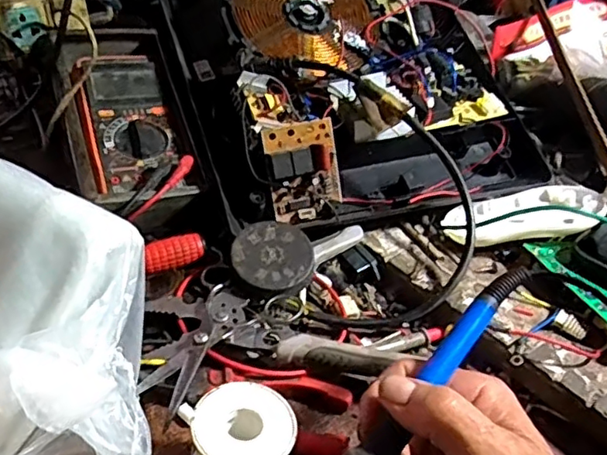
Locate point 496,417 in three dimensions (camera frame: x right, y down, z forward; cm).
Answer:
(8.9, 8.8, 27.5)

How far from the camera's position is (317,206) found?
0.474 metres

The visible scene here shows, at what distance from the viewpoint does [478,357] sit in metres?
0.412

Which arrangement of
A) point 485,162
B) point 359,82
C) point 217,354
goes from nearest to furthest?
point 217,354 < point 359,82 < point 485,162

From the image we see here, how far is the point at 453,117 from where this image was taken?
20.40 inches

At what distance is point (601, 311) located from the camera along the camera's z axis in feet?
1.320

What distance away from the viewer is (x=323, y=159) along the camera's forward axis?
0.457 metres

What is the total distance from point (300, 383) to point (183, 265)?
128 mm

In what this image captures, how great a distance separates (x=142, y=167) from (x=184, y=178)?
0.035m

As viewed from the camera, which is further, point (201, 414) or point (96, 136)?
point (96, 136)

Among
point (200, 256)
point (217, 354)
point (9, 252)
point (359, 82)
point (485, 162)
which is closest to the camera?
point (9, 252)

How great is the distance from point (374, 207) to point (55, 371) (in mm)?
293

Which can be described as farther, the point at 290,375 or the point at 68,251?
the point at 290,375

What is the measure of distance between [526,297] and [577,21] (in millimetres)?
451

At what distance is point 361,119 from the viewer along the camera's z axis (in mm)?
471

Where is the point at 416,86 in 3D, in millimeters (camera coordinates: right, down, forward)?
(100, -125, 522)

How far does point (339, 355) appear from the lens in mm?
359

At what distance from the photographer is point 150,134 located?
0.503 m

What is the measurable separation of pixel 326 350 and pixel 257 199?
5.74 inches

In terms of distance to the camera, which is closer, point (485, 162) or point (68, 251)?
point (68, 251)

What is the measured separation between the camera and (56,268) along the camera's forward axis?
0.288 metres

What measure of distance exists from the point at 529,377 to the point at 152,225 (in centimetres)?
29.6

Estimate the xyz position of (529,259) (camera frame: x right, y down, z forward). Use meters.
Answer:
(0.173, 0.025, 0.458)
